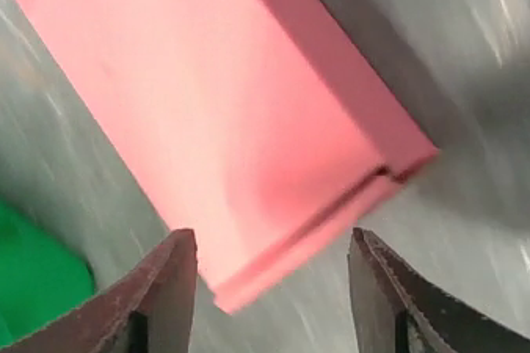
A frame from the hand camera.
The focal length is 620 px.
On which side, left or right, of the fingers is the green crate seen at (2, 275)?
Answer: It's left for the green crate seen at (2, 275).
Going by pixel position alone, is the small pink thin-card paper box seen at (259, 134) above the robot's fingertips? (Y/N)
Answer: Y.
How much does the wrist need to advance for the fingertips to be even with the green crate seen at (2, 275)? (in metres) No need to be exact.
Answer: Roughly 0.05 metres.
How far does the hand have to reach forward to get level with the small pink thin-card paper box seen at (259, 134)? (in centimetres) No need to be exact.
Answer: The small pink thin-card paper box seen at (259, 134) is 2 centimetres ahead.
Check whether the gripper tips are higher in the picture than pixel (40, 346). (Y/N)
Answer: Y.
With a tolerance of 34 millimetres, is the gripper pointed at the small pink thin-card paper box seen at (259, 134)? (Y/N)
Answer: Y
